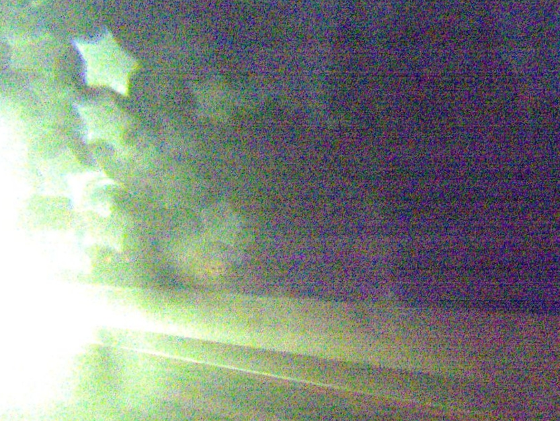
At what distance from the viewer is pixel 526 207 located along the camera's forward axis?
706 centimetres

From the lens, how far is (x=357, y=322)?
6843mm

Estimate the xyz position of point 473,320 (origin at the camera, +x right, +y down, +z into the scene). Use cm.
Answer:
(170, 94, 569)

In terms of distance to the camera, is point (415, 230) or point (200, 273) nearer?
point (415, 230)

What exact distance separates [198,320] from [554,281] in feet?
15.6

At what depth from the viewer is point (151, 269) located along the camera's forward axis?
12.8 m

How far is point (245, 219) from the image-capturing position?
66.2 m

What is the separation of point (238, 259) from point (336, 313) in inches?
168

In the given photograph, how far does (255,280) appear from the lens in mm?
9455

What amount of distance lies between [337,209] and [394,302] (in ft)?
151

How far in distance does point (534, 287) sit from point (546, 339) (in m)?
1.22

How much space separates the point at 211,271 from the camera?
434 inches

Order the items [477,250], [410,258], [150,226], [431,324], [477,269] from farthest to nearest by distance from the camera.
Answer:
[150,226], [410,258], [477,250], [477,269], [431,324]

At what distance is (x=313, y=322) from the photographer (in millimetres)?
7319

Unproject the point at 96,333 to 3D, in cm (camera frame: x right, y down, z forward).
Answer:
(-281, 190, 1127)

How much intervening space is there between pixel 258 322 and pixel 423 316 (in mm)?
2588

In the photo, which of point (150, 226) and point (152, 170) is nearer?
point (152, 170)

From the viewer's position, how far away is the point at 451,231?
26.5 feet

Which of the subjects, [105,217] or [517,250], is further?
[105,217]

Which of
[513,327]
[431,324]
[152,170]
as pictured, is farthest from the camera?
[431,324]

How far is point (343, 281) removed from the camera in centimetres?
830

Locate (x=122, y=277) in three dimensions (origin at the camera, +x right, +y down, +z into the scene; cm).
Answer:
(-275, 120, 1282)

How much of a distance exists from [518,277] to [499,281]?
0.23 meters
